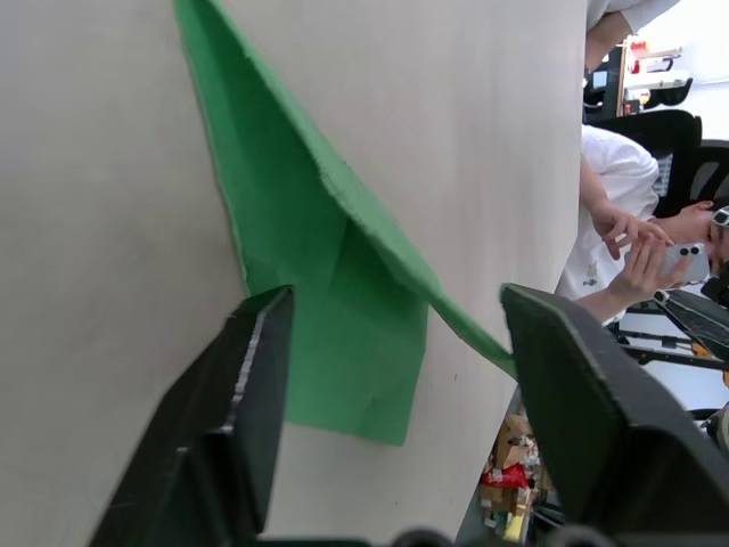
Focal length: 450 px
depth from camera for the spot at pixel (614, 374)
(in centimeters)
approximately 6.3 cm
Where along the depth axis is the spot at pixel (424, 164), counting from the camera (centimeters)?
approximately 18.5 cm
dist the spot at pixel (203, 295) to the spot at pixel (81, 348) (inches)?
approximately 1.0 in
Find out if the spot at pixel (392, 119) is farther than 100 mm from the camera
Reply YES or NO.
YES
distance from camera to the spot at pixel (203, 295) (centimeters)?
approximately 9.8 cm
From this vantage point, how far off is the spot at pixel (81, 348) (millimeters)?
approximately 79 mm
